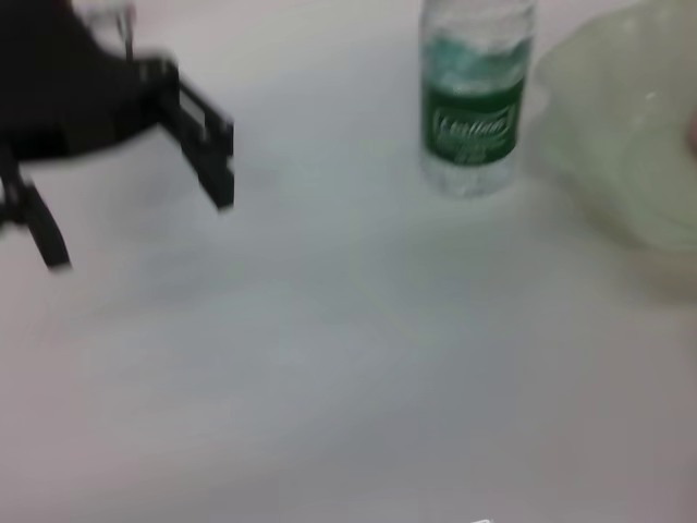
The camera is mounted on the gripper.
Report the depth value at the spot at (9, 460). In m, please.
roughly 0.321 metres

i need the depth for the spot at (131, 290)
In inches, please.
roughly 15.0 inches

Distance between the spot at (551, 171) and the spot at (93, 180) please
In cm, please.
roughly 29.9 centimetres

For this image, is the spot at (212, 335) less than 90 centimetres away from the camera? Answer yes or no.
yes

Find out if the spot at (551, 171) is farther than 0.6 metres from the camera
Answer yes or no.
no

